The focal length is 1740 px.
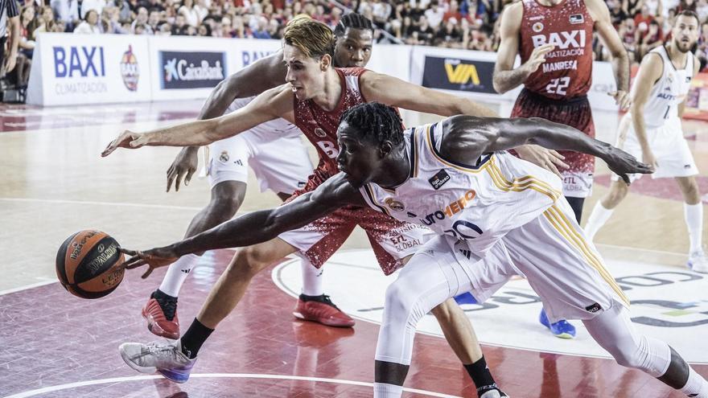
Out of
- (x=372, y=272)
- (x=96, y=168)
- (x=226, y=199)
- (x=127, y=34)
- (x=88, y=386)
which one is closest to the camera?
(x=88, y=386)

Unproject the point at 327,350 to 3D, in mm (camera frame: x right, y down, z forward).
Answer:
(-146, 845, 9743)

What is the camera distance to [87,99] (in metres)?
32.8

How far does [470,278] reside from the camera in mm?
7437

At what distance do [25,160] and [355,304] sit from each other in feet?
33.8

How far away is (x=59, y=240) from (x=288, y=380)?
5438 millimetres

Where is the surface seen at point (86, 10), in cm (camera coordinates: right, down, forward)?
(-523, -368, 3411)

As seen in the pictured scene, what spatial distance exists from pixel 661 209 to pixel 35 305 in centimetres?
924

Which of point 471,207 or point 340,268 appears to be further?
point 340,268

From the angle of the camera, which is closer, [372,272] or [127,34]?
[372,272]

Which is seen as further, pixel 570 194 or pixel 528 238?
pixel 570 194

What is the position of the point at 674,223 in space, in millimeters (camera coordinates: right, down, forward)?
(3145, 237, 17100)

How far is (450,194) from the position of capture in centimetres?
692

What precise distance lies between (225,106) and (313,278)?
1.35 meters

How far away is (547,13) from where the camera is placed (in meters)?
11.1

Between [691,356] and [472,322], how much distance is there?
1.54 meters

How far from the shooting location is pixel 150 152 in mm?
23893

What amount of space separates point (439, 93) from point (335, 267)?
525cm

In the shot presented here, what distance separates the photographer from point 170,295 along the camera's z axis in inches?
394

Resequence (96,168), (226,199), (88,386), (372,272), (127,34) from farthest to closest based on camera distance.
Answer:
(127,34), (96,168), (372,272), (226,199), (88,386)

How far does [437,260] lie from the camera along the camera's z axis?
7382 millimetres

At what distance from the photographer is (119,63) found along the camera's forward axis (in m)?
33.6

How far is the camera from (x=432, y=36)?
45.3 m
